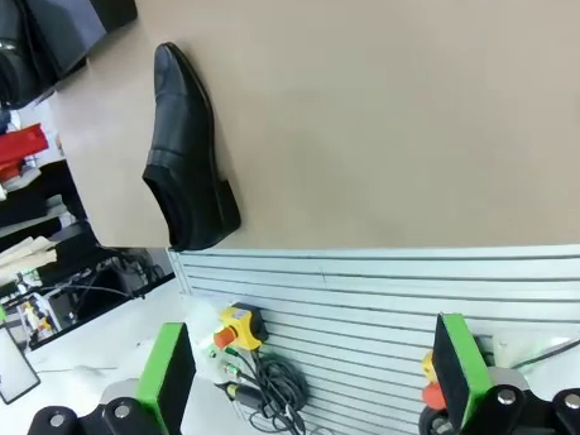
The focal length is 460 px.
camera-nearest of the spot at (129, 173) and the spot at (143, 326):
The spot at (129, 173)
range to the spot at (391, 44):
0.376 meters
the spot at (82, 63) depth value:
0.788 meters
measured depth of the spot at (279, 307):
0.895 meters
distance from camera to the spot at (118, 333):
1.199 meters
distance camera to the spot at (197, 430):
1.163 meters
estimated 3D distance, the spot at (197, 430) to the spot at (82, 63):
0.966 meters
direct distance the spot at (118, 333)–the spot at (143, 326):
0.076 meters
